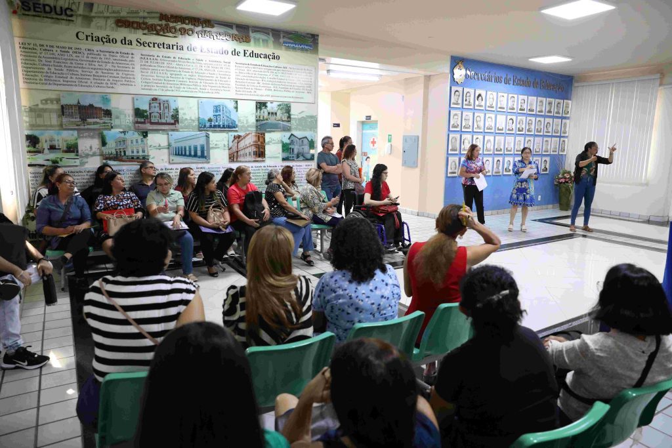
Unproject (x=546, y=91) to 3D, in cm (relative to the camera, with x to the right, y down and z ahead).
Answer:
(508, -319, 1048)

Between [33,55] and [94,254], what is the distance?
2483 mm

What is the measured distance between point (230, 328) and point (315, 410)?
2.88 feet

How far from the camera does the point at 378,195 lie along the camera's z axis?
19.4 ft

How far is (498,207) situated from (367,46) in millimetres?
4925

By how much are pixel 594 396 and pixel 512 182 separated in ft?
30.5

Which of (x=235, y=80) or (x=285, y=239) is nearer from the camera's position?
(x=285, y=239)

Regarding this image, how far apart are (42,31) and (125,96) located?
3.50 ft

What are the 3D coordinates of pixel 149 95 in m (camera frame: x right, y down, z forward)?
(-2.49, -1.72, 5.80)

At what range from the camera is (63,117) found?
5.29 m

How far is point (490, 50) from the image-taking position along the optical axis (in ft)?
26.6

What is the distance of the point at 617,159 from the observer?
398 inches

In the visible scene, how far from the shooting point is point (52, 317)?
3.92m

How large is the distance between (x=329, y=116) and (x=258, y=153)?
23.9ft

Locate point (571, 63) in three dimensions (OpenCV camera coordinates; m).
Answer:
(5.01, -3.41, 9.26)

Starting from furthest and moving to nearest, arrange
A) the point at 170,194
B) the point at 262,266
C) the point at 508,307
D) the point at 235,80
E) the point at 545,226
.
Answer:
the point at 545,226 → the point at 235,80 → the point at 170,194 → the point at 262,266 → the point at 508,307

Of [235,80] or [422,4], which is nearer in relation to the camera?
[422,4]

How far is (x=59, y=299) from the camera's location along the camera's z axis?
4332 mm

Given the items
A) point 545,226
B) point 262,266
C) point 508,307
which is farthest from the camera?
point 545,226

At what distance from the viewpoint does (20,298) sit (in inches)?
128

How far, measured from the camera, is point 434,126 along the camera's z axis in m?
9.19

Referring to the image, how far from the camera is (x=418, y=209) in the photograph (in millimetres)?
9742

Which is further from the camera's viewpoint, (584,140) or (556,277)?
(584,140)
